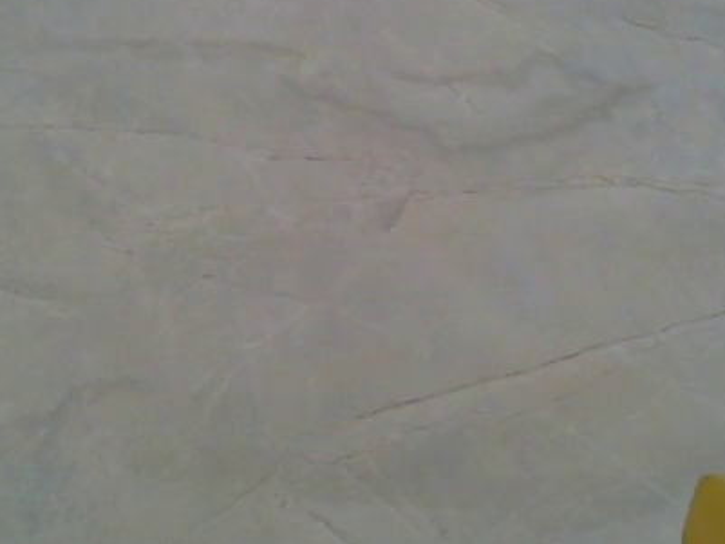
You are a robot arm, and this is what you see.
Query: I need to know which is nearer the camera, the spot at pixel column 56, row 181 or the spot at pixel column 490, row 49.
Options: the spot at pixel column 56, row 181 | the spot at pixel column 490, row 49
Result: the spot at pixel column 56, row 181
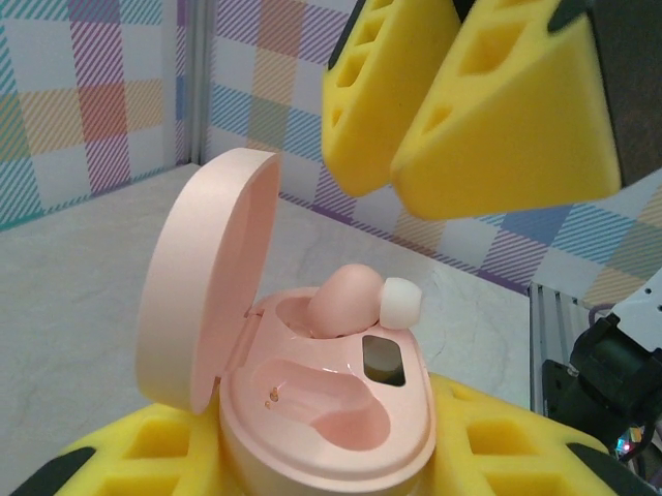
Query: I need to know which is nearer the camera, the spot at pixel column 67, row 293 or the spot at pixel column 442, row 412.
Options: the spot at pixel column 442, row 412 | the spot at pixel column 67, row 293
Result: the spot at pixel column 442, row 412
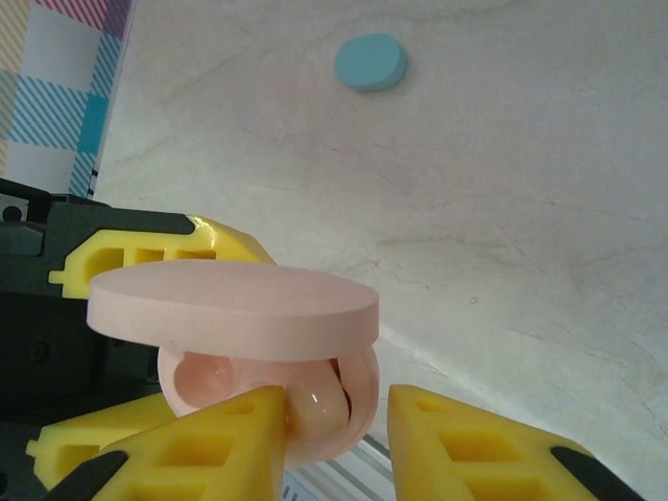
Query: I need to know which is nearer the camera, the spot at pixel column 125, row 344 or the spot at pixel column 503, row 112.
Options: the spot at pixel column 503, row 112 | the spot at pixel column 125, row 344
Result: the spot at pixel column 125, row 344
